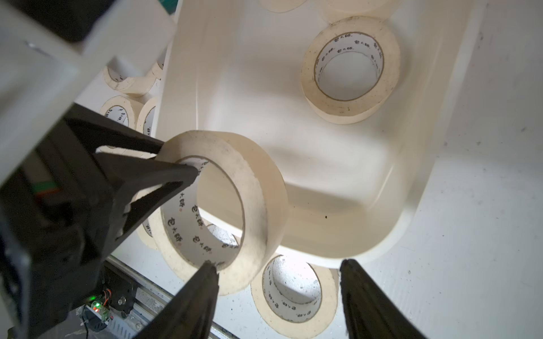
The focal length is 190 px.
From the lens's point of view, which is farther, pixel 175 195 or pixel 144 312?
pixel 144 312

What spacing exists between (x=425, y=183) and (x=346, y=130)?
123 mm

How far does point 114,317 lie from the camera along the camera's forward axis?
0.382 m

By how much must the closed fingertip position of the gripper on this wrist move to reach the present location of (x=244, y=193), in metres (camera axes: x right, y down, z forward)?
(-0.021, -0.034, 0.036)

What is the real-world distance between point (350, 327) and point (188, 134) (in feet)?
0.464

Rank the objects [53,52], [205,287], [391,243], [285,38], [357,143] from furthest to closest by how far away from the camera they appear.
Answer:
[285,38]
[357,143]
[391,243]
[205,287]
[53,52]

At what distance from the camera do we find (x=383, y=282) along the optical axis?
0.244m

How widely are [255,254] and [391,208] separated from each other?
14.3cm

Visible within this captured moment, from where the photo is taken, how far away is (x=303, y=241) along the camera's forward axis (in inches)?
8.14

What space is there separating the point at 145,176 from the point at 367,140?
0.250 meters

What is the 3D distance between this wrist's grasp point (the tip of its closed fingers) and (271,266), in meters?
0.212

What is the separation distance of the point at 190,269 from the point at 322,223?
0.173 meters

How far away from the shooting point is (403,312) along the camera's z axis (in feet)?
0.773

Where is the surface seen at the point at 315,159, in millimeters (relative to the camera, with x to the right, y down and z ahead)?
(60, -10, 276)

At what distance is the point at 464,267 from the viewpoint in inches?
8.64

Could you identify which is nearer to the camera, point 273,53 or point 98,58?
point 98,58

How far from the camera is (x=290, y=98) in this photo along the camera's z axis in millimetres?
292

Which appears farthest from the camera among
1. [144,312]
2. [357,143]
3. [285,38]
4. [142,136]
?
[144,312]

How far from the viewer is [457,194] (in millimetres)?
224

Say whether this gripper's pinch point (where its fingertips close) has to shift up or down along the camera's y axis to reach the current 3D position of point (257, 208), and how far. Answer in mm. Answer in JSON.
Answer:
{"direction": "up", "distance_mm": 25}

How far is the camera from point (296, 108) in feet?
0.945

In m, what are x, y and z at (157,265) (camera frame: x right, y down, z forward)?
(-0.220, 0.175, 0.359)

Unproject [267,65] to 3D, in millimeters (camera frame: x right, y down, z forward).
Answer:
(-9, -152, 306)

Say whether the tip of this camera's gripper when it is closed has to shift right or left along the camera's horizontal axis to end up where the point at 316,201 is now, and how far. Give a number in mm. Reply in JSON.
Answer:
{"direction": "right", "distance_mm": 61}

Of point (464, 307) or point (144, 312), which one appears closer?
point (464, 307)

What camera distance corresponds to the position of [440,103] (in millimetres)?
161

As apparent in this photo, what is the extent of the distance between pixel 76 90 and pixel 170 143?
0.079 metres
